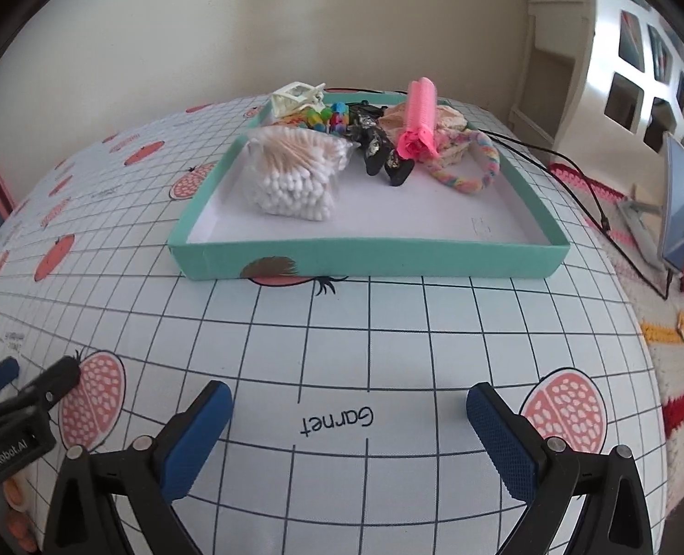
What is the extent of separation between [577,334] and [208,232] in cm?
24.6

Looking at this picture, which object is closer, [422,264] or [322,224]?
[422,264]

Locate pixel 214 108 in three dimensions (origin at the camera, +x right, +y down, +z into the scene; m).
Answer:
(-0.242, -0.329, 0.430)

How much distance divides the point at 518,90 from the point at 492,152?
0.45 metres

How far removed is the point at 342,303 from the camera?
5.59 inches

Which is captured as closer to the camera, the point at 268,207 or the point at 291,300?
the point at 291,300

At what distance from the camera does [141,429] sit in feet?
0.32

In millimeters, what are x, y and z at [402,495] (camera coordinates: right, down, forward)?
(23, 83, 83)

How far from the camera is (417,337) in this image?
12.9 cm

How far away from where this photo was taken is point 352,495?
0.08 metres

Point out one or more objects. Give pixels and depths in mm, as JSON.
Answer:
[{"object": "grid-patterned worktop", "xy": [387, 325], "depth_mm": 133}, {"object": "shallow teal cardboard tray", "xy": [369, 255], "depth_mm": 138}]

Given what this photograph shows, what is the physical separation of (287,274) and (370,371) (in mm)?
67

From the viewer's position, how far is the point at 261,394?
112mm

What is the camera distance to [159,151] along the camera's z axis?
1.029 feet

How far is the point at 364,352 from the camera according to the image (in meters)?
0.12

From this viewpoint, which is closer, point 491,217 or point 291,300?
point 291,300

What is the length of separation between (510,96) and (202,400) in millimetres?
700

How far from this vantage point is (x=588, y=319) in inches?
5.14
